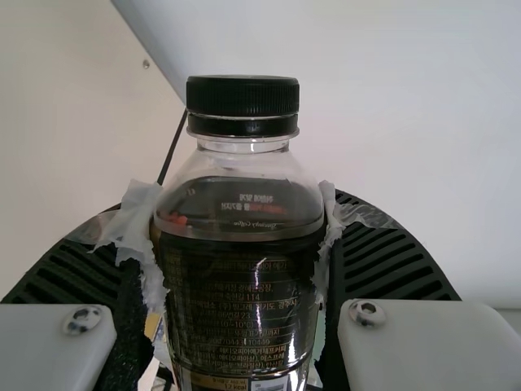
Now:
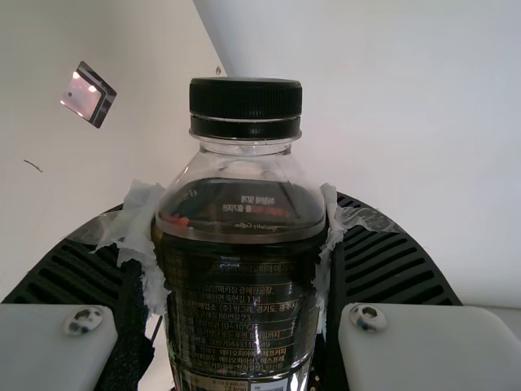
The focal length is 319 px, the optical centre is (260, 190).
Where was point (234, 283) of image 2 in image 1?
moved
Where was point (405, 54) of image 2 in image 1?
[337, 33]
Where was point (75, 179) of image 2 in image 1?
out of view
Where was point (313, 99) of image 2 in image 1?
hidden
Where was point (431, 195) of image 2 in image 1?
[397, 193]
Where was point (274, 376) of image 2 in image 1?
moved
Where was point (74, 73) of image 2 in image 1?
out of view
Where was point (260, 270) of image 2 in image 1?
moved
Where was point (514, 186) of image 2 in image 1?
[479, 176]
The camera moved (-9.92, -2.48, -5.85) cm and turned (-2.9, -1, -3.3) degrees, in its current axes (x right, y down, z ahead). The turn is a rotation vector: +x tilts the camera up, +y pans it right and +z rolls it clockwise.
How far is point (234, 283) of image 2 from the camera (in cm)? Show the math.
Same point in image 1: it moved, so can't triangulate
Estimated depth: about 9.0 cm
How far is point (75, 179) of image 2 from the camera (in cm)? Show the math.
Same point in image 1: out of view, so can't triangulate
Estimated depth: about 38.2 cm
